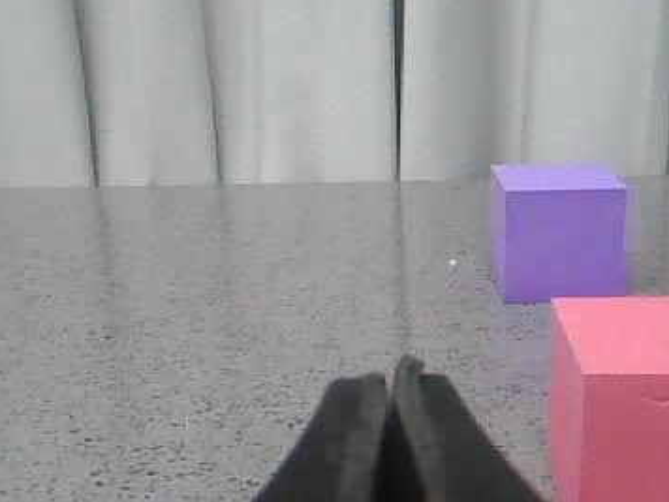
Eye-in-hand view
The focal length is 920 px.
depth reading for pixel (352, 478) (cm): 9.1
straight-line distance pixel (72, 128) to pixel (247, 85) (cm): 13.8
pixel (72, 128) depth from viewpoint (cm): 72.2
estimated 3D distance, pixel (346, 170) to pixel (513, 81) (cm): 15.0
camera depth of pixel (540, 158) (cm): 72.2
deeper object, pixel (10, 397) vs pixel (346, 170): pixel (346, 170)
